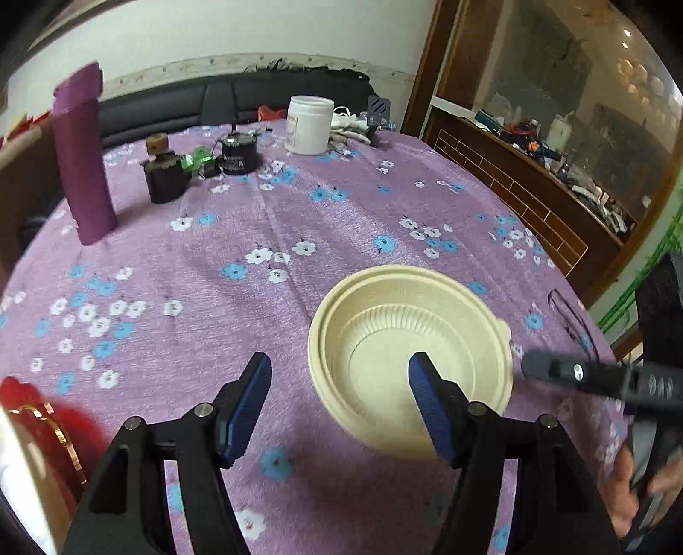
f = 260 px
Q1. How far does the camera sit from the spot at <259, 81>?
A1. Around 101.2 centimetres.

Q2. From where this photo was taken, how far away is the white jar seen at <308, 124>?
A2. Around 39.5 centimetres.

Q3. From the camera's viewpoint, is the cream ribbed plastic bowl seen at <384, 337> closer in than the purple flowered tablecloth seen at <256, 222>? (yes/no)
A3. Yes.

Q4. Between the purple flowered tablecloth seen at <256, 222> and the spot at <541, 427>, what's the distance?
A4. Around 30.4 centimetres.

